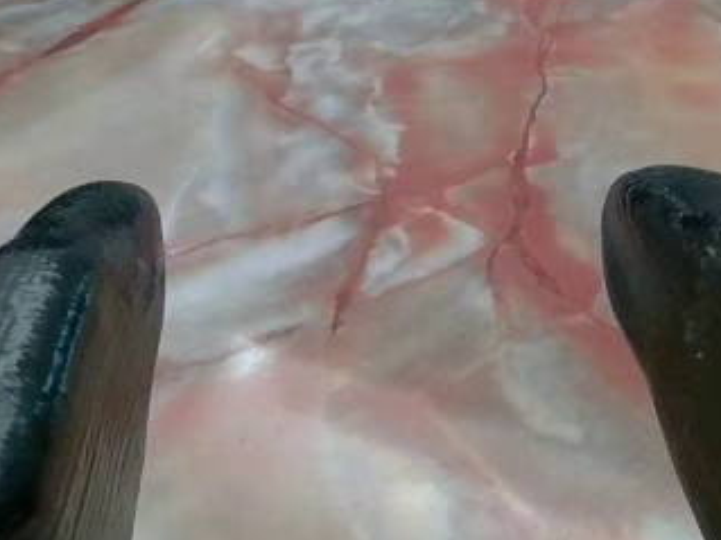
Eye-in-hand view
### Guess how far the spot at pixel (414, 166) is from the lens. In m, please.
0.307

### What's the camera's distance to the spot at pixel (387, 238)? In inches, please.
10.7

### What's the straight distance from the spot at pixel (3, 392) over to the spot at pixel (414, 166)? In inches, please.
10.0

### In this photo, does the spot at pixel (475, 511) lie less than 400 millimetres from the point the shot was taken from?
Yes.

